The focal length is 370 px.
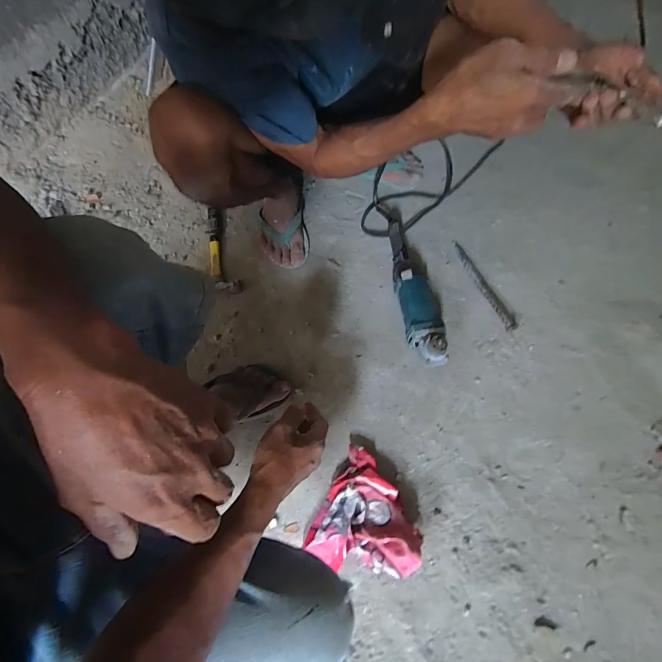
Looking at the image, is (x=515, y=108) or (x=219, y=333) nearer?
(x=515, y=108)

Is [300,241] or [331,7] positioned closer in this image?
[331,7]

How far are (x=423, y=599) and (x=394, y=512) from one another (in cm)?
14.6

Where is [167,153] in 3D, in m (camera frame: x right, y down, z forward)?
(-0.191, -0.207, 0.431)

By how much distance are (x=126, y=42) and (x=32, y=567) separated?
1.204m

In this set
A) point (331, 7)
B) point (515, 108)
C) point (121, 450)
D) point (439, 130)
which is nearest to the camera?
point (121, 450)

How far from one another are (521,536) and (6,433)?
0.736 meters

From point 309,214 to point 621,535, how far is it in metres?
0.849

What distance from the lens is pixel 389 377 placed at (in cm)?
71.8

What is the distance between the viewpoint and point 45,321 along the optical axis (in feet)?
0.590

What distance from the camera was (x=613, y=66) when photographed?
43.0 cm

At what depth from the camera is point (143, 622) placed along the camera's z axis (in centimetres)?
29.8

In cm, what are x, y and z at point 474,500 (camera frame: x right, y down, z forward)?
(25.0, 29.6, 64.5)

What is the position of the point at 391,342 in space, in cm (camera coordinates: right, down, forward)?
(12.0, 2.3, 73.5)

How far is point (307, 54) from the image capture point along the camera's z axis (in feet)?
1.530

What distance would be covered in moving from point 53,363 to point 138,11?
47.27 inches

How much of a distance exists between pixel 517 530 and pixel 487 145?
0.835 metres

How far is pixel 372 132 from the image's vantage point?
0.481 metres

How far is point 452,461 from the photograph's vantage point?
66.8cm

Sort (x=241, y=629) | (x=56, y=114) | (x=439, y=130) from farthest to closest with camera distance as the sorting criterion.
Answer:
(x=56, y=114)
(x=439, y=130)
(x=241, y=629)

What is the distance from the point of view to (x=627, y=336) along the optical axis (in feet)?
2.398

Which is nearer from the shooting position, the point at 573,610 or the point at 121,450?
the point at 121,450

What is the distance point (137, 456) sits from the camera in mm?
184
